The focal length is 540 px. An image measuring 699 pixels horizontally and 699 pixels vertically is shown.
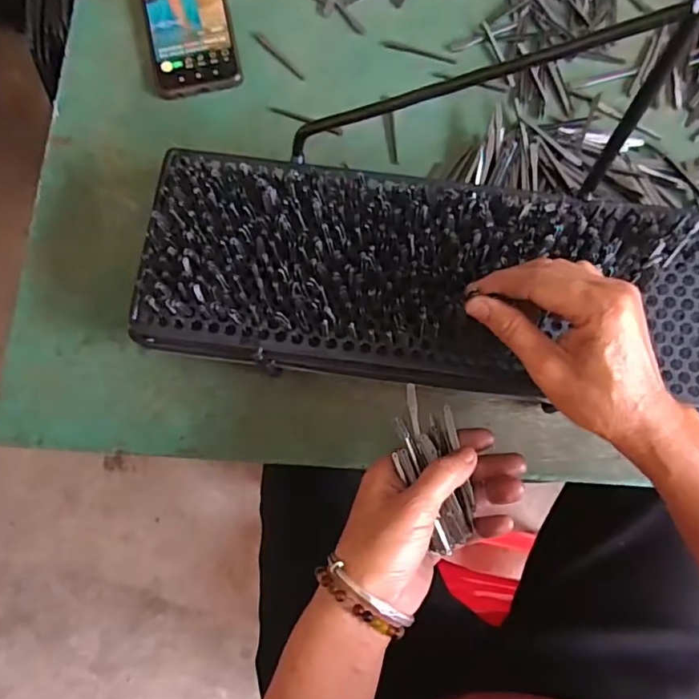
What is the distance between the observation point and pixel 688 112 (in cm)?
47.6

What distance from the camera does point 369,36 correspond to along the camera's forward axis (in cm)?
51.7

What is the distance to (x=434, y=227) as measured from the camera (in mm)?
371

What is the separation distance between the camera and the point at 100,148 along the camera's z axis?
49.5cm

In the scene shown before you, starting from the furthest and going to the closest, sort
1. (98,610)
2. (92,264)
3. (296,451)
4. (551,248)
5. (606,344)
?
(98,610) → (92,264) → (296,451) → (551,248) → (606,344)

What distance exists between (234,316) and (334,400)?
0.344 feet

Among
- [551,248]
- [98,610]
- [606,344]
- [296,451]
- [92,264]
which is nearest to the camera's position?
[606,344]

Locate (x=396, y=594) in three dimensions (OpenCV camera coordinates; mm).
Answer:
(26, 136, 286)

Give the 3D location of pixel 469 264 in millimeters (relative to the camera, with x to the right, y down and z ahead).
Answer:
(83, -57, 368)

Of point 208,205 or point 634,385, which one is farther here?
point 208,205

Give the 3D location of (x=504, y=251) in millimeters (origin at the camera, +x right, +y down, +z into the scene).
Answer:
(105, -65, 362)

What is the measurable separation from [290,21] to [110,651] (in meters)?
1.026

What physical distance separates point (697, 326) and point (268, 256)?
0.977 feet

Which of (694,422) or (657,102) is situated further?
(657,102)

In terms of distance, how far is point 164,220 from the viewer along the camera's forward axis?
0.385 meters

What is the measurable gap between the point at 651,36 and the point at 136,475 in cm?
101.4

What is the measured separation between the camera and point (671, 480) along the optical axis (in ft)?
0.883

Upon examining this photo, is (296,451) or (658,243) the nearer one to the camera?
(658,243)

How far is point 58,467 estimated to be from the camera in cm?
101.8

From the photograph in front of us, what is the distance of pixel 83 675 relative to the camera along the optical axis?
97.2cm

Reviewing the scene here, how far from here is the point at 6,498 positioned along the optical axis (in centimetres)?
105.1

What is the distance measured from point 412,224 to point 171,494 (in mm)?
844

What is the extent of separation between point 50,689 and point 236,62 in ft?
3.553
